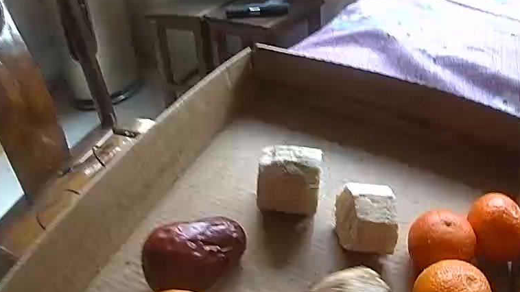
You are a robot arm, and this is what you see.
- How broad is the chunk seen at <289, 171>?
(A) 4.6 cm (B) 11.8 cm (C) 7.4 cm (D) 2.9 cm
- (D) 2.9 cm
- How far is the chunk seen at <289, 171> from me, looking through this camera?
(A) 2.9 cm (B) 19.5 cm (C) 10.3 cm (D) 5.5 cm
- (B) 19.5 cm
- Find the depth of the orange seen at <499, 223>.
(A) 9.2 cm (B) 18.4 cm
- (B) 18.4 cm
